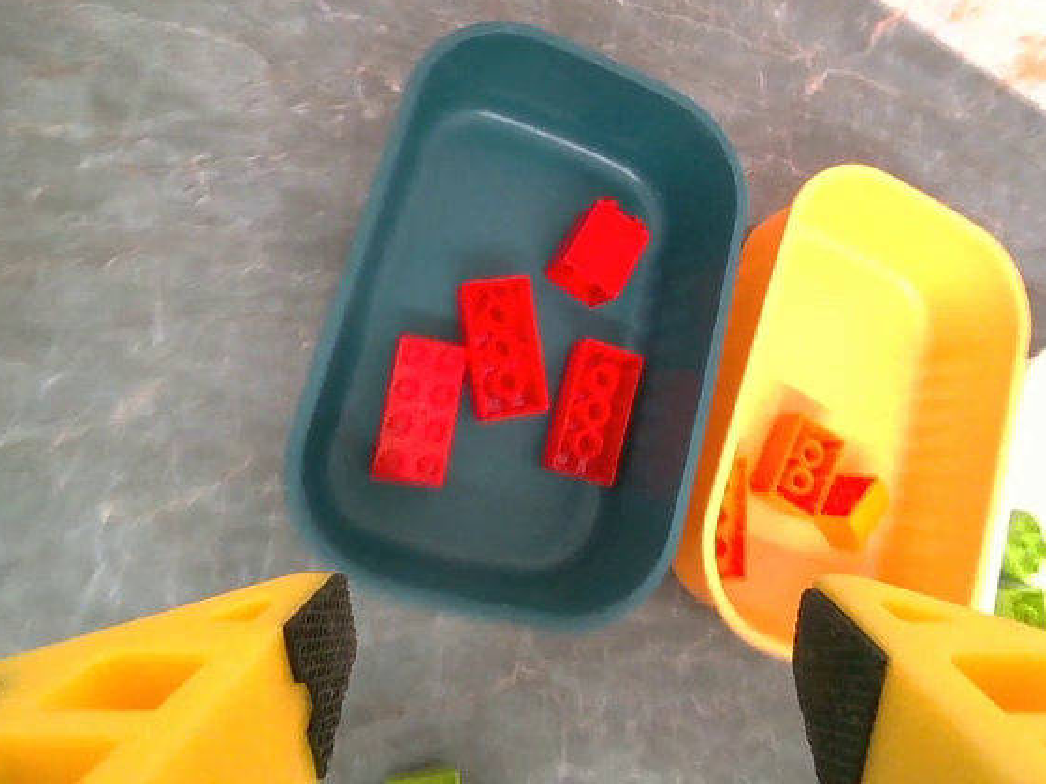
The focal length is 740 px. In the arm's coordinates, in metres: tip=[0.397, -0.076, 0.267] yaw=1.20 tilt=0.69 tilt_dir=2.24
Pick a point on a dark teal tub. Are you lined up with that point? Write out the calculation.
Dark teal tub: at (481, 167)
Spot straight below the gripper: (362, 487)
Gap right in the picture ≈ 0.055 m
Gap up in the picture ≈ 0.157 m
Picture right, in the arm's axes = (cos(yaw), sin(yaw)) = (cos(1.20), sin(1.20)) = (0.362, 0.932)
Picture up, in the arm's axes = (-sin(yaw), cos(yaw)) = (-0.932, 0.362)
Move = gap right * picture right + gap up * picture up = 0.055 * (0.362, 0.932) + 0.157 * (-0.932, 0.362) = (-0.126, 0.108) m
Goal = tip + move = (0.397, -0.076) + (-0.126, 0.108) = (0.271, 0.032) m
Length of the move = sqrt((-0.126)^2 + 0.108^2) = 0.166 m
Lined up (within 0.02 m)? 0.166 >= 0.02, so no
